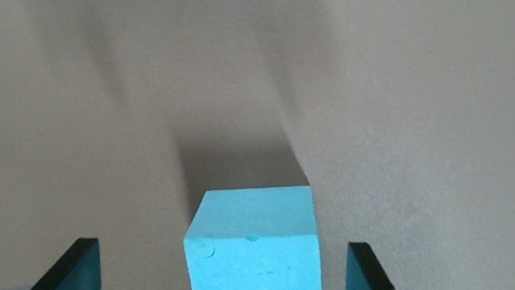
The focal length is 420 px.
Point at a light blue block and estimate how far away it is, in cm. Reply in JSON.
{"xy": [250, 240], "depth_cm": 18.9}
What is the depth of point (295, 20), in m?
0.23
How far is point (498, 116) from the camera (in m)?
0.22
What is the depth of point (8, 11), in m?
0.24
